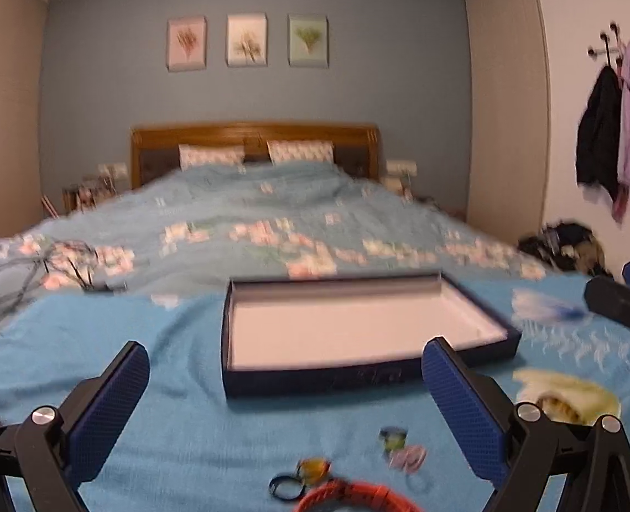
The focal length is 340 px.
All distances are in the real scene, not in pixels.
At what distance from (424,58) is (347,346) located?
8.761 feet

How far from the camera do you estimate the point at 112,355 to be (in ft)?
0.93

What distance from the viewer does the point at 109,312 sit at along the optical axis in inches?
14.32

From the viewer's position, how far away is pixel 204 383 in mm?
270

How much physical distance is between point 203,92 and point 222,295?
7.243 feet

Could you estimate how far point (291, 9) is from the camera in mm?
2036

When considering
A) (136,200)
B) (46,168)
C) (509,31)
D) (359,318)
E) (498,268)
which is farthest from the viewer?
(46,168)

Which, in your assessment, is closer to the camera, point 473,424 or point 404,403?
point 473,424

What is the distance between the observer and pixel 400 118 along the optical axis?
2.40 m

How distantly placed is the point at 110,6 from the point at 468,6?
2966 millimetres

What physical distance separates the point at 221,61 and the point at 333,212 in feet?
5.16

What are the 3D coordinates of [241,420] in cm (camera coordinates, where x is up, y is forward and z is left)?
(-12.7, 23.6, 5.4)

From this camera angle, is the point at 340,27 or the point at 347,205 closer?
the point at 347,205

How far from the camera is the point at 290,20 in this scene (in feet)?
6.77

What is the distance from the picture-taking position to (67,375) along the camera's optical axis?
235 millimetres

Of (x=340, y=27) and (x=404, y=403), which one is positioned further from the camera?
(x=340, y=27)

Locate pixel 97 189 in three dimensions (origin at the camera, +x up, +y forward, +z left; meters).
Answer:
(0.494, 2.151, 1.629)

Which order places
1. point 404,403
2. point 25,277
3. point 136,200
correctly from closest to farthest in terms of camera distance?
1. point 404,403
2. point 25,277
3. point 136,200

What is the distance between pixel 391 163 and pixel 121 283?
2.23m

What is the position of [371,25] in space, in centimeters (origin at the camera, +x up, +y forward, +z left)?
(174.3, 214.6, -47.5)

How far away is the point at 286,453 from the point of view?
0.685ft

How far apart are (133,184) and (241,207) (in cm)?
148.8

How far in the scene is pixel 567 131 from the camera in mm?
1492
